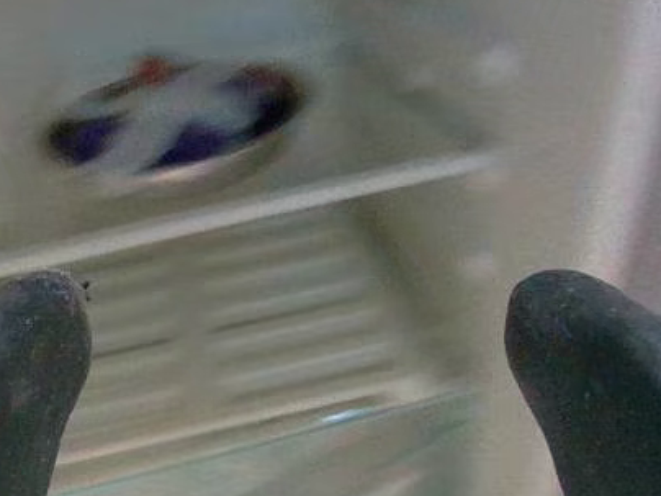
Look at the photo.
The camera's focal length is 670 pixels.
Judging by eye, the plate @ x=172, y=118 is 15.5 in from the camera.
Ranking point x=620, y=336 and point x=175, y=338 by depth, the farther comes out as point x=175, y=338.
Point x=586, y=266 lies at roughly 13.3 in from the camera.
The camera is separated from point x=251, y=195 by 14.6 in.
Point x=650, y=472 lies at roughly 2.8 in from the camera.
The distance from the camera to point x=571, y=478 is 3.4 in.
The direct distance between point x=586, y=266 and the plate @ x=172, y=118 works out to 9.5 in.
Point x=318, y=395 sits 18.1 in from the camera.
